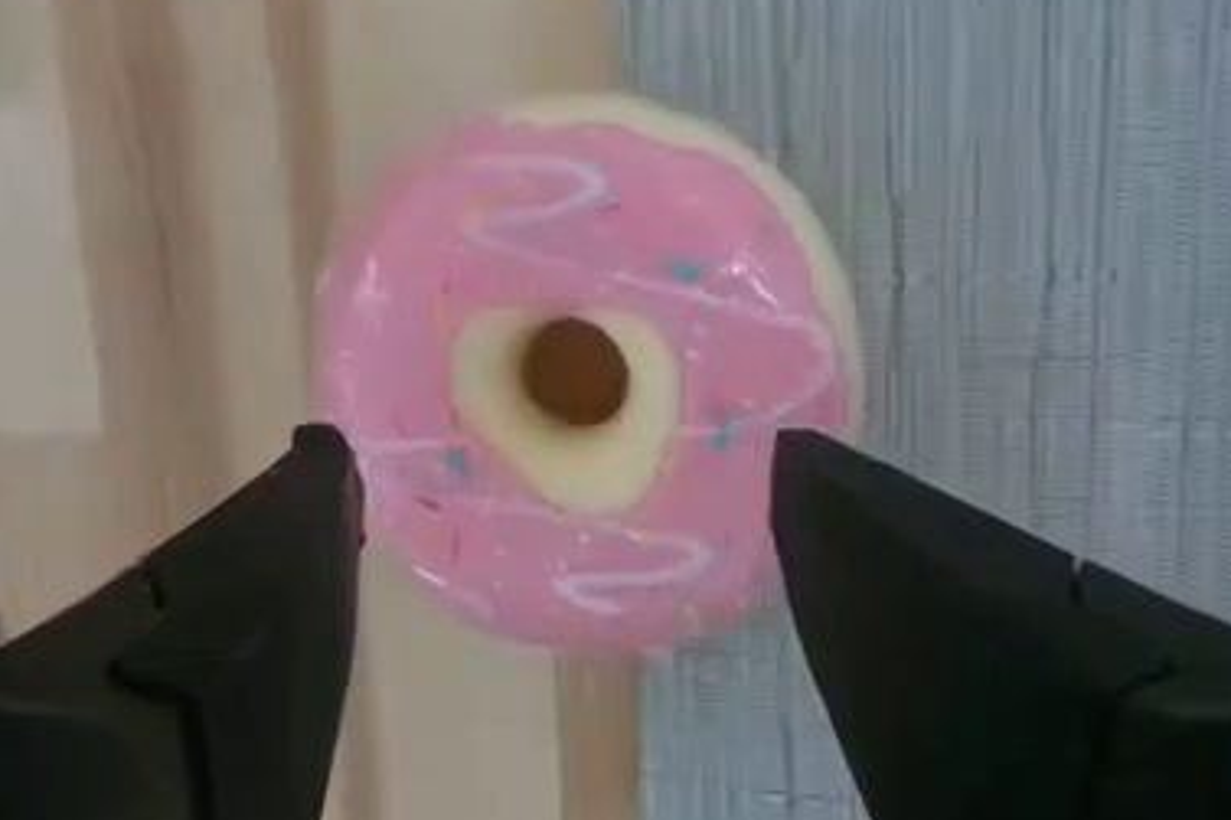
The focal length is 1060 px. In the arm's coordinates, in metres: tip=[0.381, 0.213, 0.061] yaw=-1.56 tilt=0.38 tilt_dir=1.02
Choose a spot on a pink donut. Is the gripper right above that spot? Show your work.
Pink donut: pixel (589, 217)
Spot straight below the gripper: (634, 380)
Gap right in the image ~ -0.006 m
Gap up in the image ~ 0.022 m
Image right, in the arm's axes = (cos(yaw), sin(yaw)) = (cos(-1.56), sin(-1.56)) = (0.011, -1.000)
Image up, in the arm's axes = (-sin(yaw), cos(yaw)) = (1.000, 0.011)
Move = gap right * image right + gap up * image up = -0.006 * (0.011, -1.000) + 0.022 * (1.000, 0.011) = (0.022, 0.006) m
Goal = tip + move = (0.381, 0.213) + (0.022, 0.006) = (0.403, 0.219) m
Length of the move = sqrt(0.022**2 + 0.006**2) = 0.023 m
Lined up (within 0.02 m)? 0.023 >= 0.02, so no
